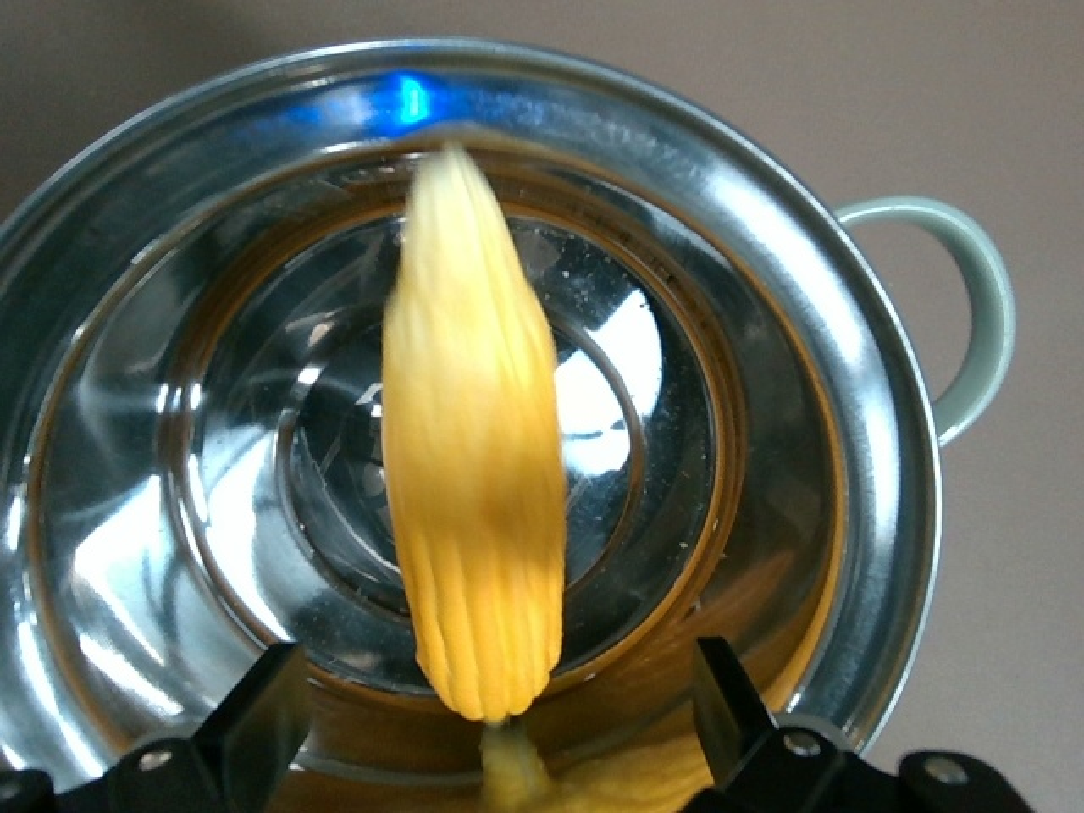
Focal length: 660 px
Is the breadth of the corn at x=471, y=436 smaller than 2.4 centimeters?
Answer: nope
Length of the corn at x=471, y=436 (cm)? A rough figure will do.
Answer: 15 centimeters
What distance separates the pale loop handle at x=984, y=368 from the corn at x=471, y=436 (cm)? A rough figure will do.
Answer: 13 centimeters
